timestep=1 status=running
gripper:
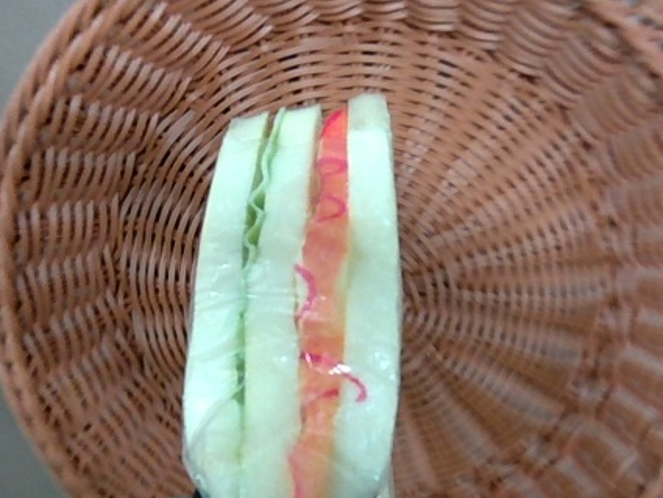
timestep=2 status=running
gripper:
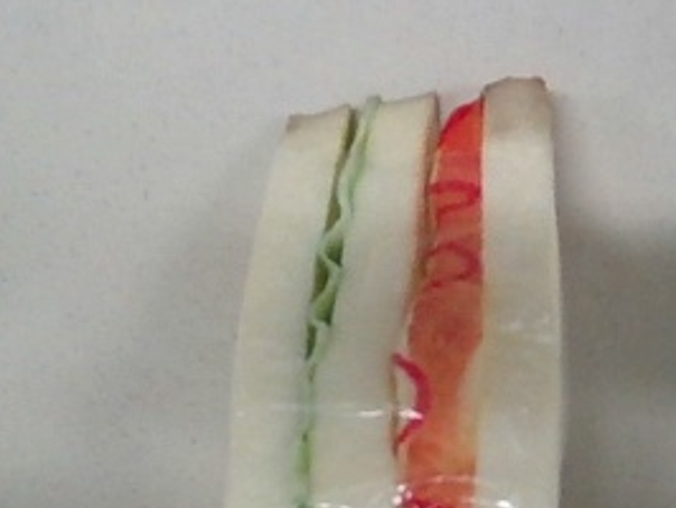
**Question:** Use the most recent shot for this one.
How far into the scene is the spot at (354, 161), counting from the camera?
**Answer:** 15.6 cm

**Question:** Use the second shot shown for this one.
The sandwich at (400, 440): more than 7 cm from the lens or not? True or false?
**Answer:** True

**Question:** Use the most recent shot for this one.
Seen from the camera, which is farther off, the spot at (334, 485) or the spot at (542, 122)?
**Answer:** The spot at (542, 122)

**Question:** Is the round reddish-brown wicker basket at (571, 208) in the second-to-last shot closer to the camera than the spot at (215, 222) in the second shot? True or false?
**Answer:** False

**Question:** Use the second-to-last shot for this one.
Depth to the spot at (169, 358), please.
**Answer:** 27.8 cm

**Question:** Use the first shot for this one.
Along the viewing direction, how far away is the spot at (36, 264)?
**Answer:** 24.4 cm

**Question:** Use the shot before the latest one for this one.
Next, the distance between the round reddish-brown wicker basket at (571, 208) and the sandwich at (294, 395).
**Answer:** 16.7 cm

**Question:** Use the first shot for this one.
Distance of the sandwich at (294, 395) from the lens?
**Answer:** 13.1 cm

